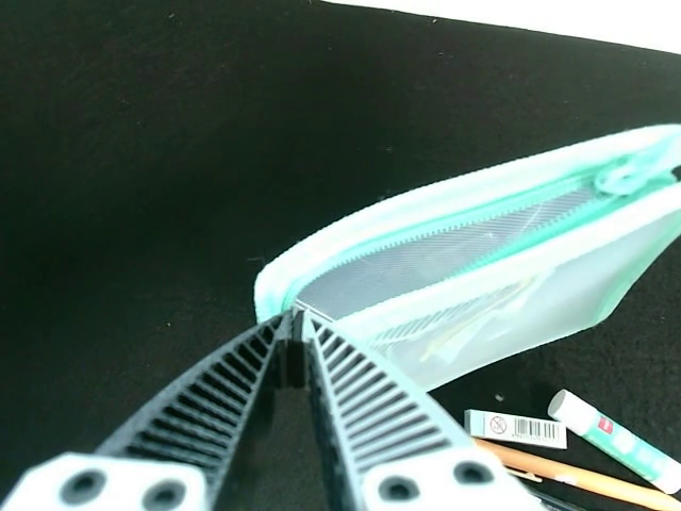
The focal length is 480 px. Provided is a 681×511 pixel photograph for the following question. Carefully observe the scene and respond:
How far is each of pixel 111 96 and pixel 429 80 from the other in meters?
0.178

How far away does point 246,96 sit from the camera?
27.1 cm

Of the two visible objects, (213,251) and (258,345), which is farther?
(213,251)

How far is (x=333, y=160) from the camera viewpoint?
27.1 cm

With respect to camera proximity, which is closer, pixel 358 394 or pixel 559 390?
pixel 358 394

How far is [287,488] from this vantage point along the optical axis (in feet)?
0.842

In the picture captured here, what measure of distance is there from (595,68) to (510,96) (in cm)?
5.4

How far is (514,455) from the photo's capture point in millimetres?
255

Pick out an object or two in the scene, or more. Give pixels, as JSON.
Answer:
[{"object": "pouch", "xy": [479, 266]}]

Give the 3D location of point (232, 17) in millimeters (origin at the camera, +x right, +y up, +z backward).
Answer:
(-54, 130, -273)

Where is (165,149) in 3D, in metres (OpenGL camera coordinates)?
(-0.090, 0.055, -0.267)

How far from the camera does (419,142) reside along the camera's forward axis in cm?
27.5

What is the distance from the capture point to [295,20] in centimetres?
27.5

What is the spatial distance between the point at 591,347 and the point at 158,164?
10.24 inches

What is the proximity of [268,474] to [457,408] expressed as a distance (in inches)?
4.21

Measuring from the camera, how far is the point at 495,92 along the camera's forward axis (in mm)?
278

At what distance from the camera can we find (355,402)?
0.094 meters
